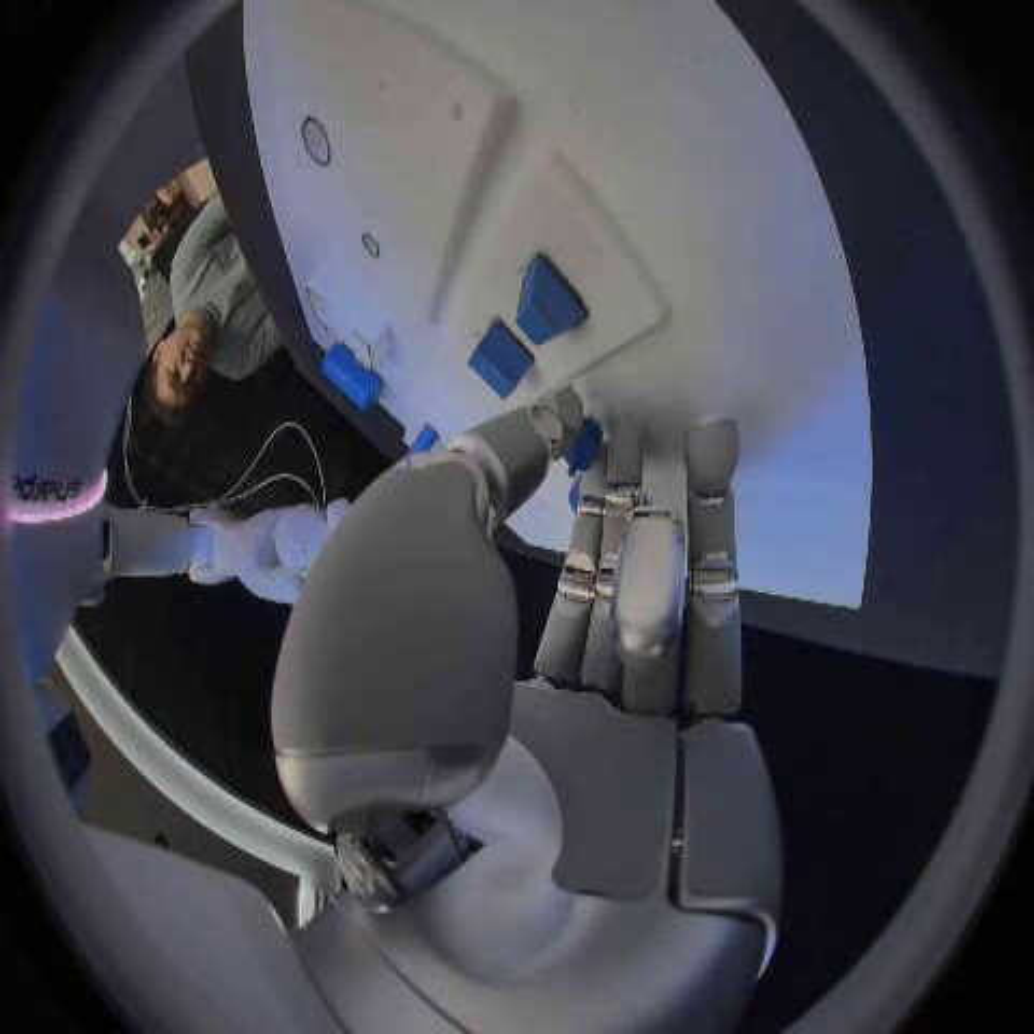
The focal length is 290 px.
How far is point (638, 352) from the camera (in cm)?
9.8
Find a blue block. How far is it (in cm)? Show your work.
Position in the image: (548, 306)
Edge pixels: (524, 279), (564, 330)
Apparent size = sqrt((564 - 524)**2 + (330 - 279)**2) = 65 px
Actual size ~ 1.8 cm
Distance = focal length * actual size / apparent size = 290 * 1.8 / 65 = 8.0 cm
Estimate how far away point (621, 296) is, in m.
0.08
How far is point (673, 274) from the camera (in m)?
0.07
